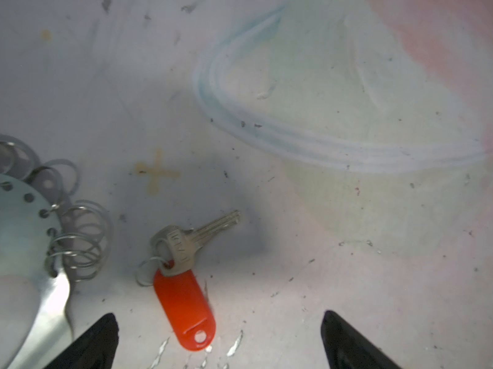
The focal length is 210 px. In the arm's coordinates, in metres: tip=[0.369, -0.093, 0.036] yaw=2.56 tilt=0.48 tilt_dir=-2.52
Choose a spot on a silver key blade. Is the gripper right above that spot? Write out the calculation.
Silver key blade: pixel (201, 235)
Where the gripper would land: (207, 297)
Error right in the picture: about -0.002 m
Error up in the picture: about 0.032 m
Picture right, in the arm's axes = (cos(yaw), sin(yaw)) = (cos(2.56), sin(2.56)) = (-0.836, 0.549)
Picture up, in the arm's axes = (-sin(yaw), cos(yaw)) = (-0.549, -0.836)
Move = error right * picture right + error up * picture up = -0.002 * (-0.836, 0.549) + 0.032 * (-0.549, -0.836) = (-0.016, -0.028) m
New position = tip + move = (0.369, -0.093) + (-0.016, -0.028) = (0.353, -0.121) m
Distance to move = sqrt((-0.016)^2 + (-0.028)^2) = 0.032 m
Lined up (within 0.02 m)? 0.032 >= 0.02, so no
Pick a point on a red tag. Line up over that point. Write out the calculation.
Red tag: pixel (181, 297)
Where the gripper would land: (207, 297)
Error right in the picture: about -0.014 m
Error up in the picture: about 0.001 m
Picture right, in the arm's axes = (cos(yaw), sin(yaw)) = (cos(2.56), sin(2.56)) = (-0.836, 0.549)
Picture up, in the arm's axes = (-sin(yaw), cos(yaw)) = (-0.549, -0.836)
Move = error right * picture right + error up * picture up = -0.014 * (-0.836, 0.549) + 0.001 * (-0.549, -0.836) = (0.011, -0.009) m
New position = tip + move = (0.369, -0.093) + (0.011, -0.009) = (0.380, -0.102) m
Distance to move = sqrt(0.011^2 + (-0.009)^2) = 0.014 m
Already lined up (within 0.02 m)? 0.014 < 0.02, so yes
